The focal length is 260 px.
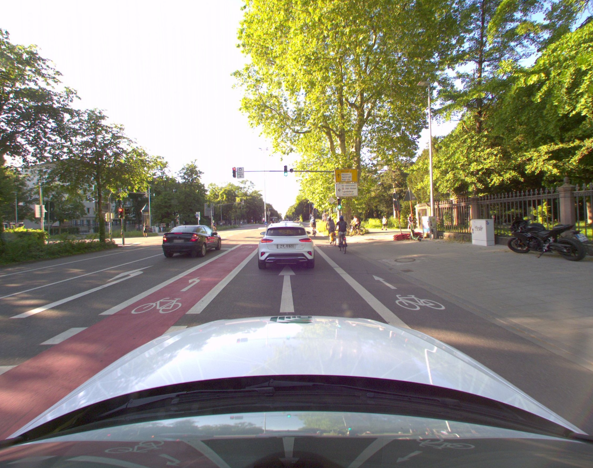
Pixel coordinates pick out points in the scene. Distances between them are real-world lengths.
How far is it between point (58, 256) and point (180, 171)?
5107cm

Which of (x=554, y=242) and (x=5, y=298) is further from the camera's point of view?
(x=554, y=242)

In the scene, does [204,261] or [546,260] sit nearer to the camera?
[546,260]

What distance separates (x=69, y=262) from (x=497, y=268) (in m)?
15.9

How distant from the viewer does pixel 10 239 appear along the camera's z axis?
490 inches

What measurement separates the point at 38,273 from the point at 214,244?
6.53 m

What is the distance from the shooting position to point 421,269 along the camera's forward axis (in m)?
7.69

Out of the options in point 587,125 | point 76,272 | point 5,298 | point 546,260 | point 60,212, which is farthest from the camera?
point 60,212

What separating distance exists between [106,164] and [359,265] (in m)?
17.8

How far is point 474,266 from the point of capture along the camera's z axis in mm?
7389

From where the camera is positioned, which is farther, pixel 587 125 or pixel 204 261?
pixel 204 261

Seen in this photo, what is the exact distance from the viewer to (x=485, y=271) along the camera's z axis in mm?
6815

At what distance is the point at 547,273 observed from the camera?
6148mm

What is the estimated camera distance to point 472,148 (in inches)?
547

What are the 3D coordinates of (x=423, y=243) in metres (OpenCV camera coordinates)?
(6.07, 0.44, 12.61)

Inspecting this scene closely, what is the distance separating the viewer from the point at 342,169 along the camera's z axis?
24.1m

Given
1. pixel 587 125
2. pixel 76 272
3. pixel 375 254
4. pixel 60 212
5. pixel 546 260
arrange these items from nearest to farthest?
pixel 587 125, pixel 546 260, pixel 76 272, pixel 375 254, pixel 60 212

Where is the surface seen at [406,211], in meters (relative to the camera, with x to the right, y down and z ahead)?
(12.91, -2.63, 30.74)

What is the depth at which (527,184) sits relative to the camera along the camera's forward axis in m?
31.9

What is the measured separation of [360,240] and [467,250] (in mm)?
7939

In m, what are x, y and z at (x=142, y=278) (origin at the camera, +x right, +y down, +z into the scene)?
(-4.34, 1.22, 7.18)

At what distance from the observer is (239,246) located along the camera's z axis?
1530 centimetres

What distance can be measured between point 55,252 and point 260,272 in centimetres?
1377
